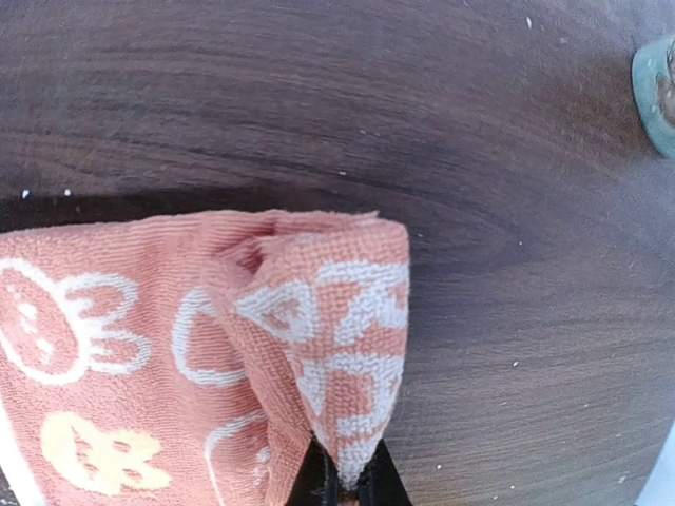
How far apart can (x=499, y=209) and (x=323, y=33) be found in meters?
0.097

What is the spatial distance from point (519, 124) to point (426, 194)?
56 mm

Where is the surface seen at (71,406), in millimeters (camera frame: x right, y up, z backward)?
(-99, -57, -96)

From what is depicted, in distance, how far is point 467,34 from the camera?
0.412ft

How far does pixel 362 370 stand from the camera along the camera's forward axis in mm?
66

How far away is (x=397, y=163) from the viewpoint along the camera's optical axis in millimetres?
125

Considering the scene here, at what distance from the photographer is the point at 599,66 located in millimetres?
142

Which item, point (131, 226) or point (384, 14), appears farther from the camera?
point (384, 14)

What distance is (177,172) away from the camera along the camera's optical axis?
11.0cm

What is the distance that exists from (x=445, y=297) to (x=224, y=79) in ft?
0.377

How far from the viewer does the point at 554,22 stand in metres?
0.134

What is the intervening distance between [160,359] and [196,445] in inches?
1.36

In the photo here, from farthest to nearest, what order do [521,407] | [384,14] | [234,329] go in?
[521,407]
[384,14]
[234,329]

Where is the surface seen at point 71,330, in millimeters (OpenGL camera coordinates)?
(-89, -26, -92)

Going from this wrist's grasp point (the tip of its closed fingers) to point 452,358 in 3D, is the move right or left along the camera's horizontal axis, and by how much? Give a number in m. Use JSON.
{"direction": "right", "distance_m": 0.044}

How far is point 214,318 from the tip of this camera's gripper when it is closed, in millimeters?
53

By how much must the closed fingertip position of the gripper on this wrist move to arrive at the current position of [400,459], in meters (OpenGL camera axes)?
(0.024, -0.038, -0.047)

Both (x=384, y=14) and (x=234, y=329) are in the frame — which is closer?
(x=234, y=329)

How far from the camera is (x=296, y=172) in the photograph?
11.9cm

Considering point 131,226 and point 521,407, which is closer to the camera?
point 131,226

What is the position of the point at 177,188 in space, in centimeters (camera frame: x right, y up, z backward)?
(-5.6, 2.1, -11.1)

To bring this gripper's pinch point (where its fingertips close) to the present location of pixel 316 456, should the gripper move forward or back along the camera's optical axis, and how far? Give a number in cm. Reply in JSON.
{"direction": "back", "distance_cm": 2.0}

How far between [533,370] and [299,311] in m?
0.138

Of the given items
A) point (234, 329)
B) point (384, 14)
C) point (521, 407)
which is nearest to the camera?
point (234, 329)

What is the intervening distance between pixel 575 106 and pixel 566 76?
16 millimetres

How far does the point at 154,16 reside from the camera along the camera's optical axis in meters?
0.101

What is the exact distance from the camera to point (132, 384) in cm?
10.1
